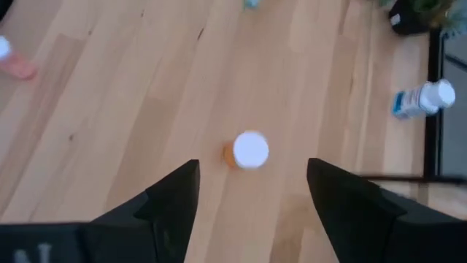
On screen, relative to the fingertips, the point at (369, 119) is higher.
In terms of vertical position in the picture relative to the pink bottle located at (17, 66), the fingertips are further down.
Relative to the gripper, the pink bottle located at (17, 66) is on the left.
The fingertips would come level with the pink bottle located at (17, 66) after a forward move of 174mm.
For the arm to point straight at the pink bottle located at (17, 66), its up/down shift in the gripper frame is 31mm up.
